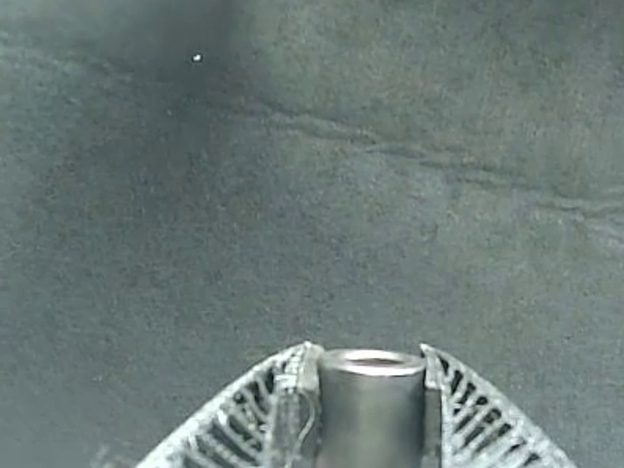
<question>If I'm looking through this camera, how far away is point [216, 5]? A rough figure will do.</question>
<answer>34 centimetres</answer>
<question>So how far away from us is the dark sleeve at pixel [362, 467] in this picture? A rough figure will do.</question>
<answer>13 centimetres</answer>
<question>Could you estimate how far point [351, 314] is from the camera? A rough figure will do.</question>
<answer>31 centimetres</answer>
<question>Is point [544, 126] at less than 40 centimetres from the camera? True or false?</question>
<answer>true</answer>
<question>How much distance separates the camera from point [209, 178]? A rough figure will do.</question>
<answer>33 centimetres</answer>
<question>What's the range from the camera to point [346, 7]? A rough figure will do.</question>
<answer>35 centimetres</answer>
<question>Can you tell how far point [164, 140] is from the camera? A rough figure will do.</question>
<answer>33 centimetres</answer>
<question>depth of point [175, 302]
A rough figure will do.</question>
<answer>31 centimetres</answer>
